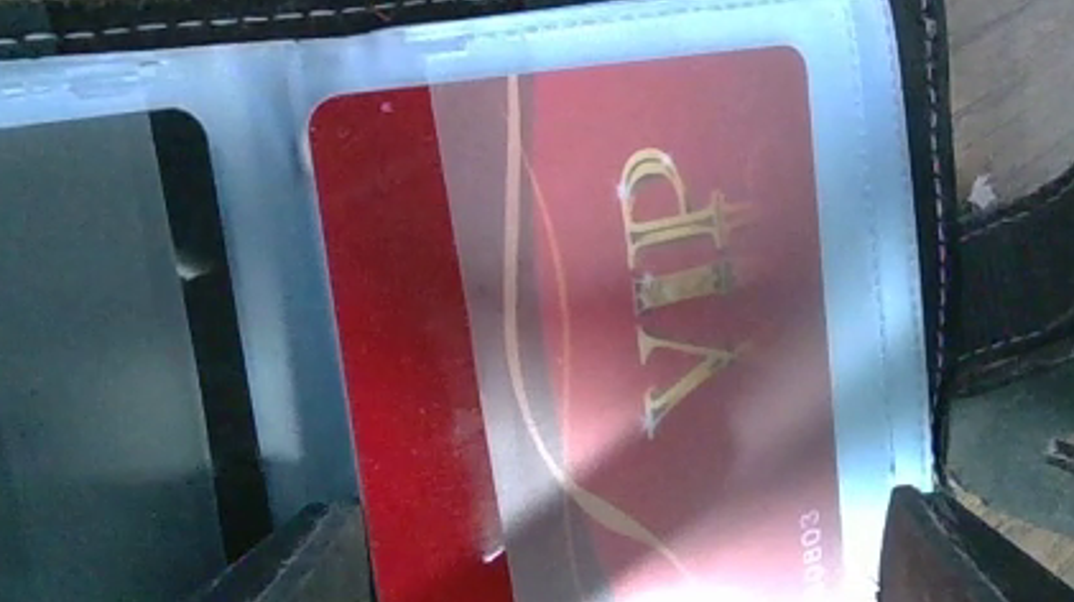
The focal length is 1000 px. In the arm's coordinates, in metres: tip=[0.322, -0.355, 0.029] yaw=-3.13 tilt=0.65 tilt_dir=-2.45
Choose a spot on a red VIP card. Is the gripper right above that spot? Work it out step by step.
Red VIP card: pixel (577, 274)
Going straight down, the gripper lands at: (594, 531)
Offset right in the picture ≈ -0.003 m
Offset up in the picture ≈ 0.027 m
Picture right, in the arm's axes = (cos(yaw), sin(yaw)) = (cos(-3.13), sin(-3.13)) = (-1.000, -0.012)
Picture up, in the arm's axes = (-sin(yaw), cos(yaw)) = (0.012, -1.000)
Move = offset right * picture right + offset up * picture up = -0.003 * (-1.000, -0.012) + 0.027 * (0.012, -1.000) = (0.003, -0.027) m
New position = tip + move = (0.322, -0.355) + (0.003, -0.027) = (0.325, -0.382) m
Distance to move = sqrt(0.003^2 + (-0.027)^2) = 0.027 m
Lined up (within 0.02 m)? 0.027 >= 0.02, so no
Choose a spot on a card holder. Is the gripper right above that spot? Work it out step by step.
Card holder: pixel (225, 75)
Going straight down, the gripper lands at: (594, 531)
Offset right in the picture ≈ -0.034 m
Offset up in the picture ≈ 0.045 m
Picture right, in the arm's axes = (cos(yaw), sin(yaw)) = (cos(-3.13), sin(-3.13)) = (-1.000, -0.012)
Picture up, in the arm's axes = (-sin(yaw), cos(yaw)) = (0.012, -1.000)
Move = offset right * picture right + offset up * picture up = -0.034 * (-1.000, -0.012) + 0.045 * (0.012, -1.000) = (0.035, -0.045) m
New position = tip + move = (0.322, -0.355) + (0.035, -0.045) = (0.357, -0.400) m
Distance to move = sqrt(0.035^2 + (-0.045)^2) = 0.057 m
Lined up (within 0.02 m)? 0.057 >= 0.02, so no
